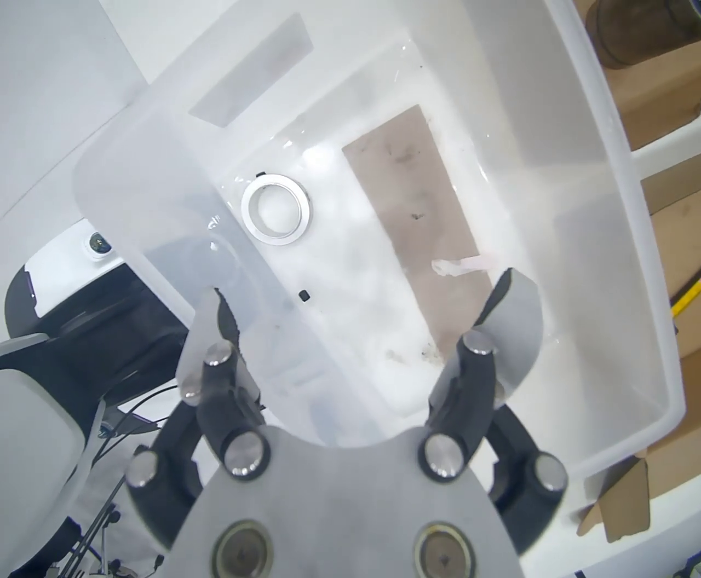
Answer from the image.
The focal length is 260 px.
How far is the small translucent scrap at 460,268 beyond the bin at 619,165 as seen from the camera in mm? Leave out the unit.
107
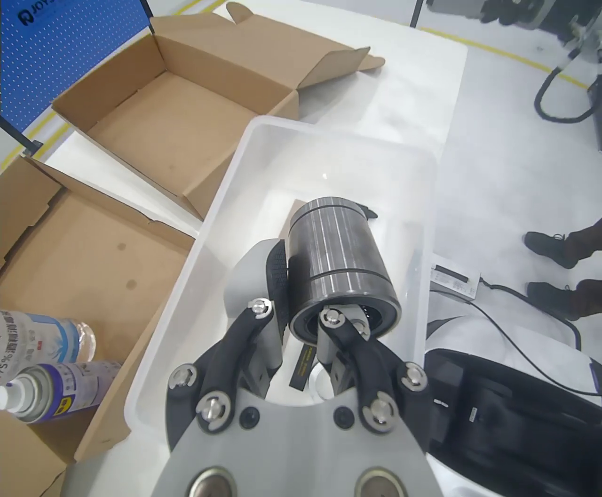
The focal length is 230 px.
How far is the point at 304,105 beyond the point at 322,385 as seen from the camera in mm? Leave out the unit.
148
